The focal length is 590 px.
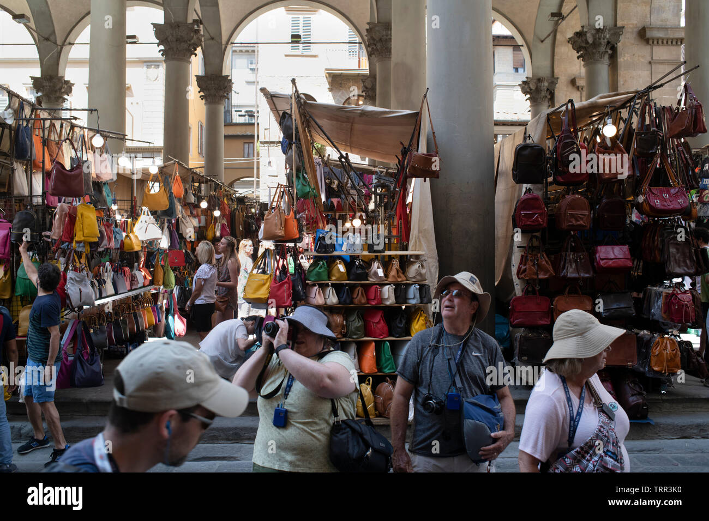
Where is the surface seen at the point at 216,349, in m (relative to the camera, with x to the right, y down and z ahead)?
(-1.09, 0.71, 4.64)

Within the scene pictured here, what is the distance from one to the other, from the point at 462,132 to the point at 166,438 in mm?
6368

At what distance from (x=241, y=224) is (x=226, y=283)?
26.0 ft

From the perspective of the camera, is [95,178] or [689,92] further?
[95,178]

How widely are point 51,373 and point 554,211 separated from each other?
20.4 feet

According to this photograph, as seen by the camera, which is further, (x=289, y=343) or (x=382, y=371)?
(x=382, y=371)

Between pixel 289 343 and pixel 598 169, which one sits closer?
pixel 289 343

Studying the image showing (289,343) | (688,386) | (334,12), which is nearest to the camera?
(289,343)

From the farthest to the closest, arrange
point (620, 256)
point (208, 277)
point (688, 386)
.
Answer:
point (208, 277) → point (688, 386) → point (620, 256)

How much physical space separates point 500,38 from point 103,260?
34782 millimetres

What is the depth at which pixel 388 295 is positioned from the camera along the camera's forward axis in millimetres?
7227

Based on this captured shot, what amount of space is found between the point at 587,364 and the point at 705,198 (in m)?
8.63

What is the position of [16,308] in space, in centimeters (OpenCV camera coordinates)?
(-460, 66, 796)

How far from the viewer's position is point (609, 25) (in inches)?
691

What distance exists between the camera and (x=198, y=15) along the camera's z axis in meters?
20.1

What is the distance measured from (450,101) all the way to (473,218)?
1510 mm

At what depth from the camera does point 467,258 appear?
7.54 meters

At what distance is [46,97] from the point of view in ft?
74.2

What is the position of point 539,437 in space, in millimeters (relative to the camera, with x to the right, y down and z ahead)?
(924, 886, 2922)

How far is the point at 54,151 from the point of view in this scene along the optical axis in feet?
27.6

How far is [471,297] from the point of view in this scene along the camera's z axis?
12.7ft

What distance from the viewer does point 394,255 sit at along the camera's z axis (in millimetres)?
7781

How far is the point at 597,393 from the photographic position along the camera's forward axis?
10.2 ft
